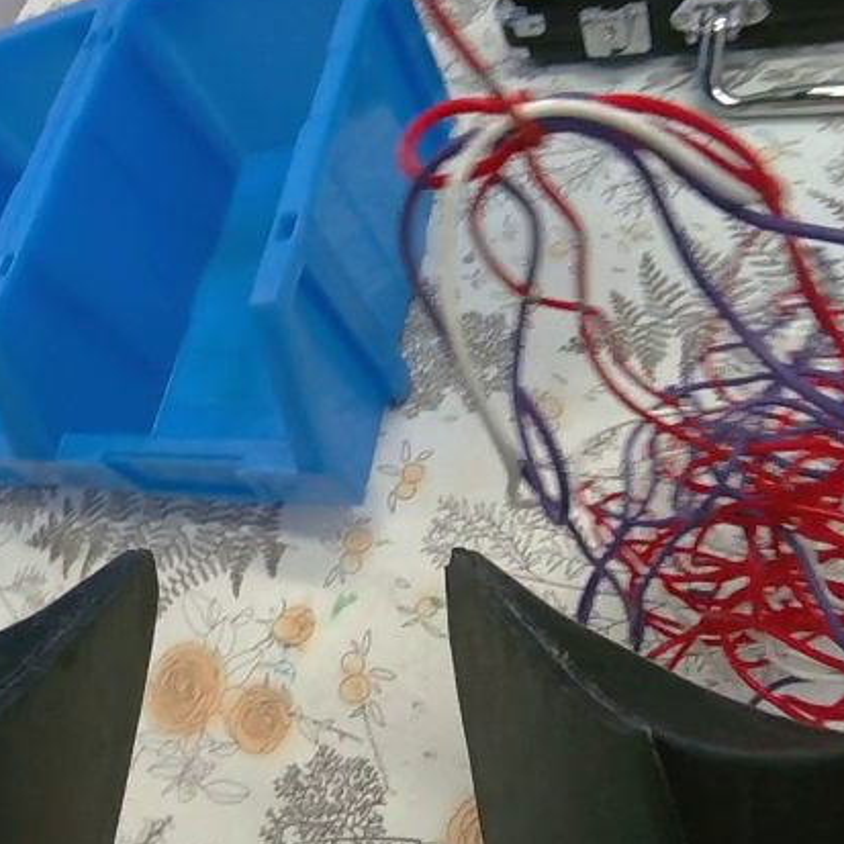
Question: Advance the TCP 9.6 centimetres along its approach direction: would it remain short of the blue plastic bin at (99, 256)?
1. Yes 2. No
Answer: 1

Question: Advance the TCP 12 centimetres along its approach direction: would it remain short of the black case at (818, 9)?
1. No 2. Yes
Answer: 2

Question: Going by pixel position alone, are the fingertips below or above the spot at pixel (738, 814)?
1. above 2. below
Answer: 1

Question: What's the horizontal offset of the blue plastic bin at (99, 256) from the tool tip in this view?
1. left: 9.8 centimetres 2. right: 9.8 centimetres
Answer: 1

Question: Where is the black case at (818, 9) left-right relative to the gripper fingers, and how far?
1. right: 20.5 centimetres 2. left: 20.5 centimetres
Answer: 1

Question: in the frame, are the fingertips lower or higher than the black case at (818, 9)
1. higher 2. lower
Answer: 2

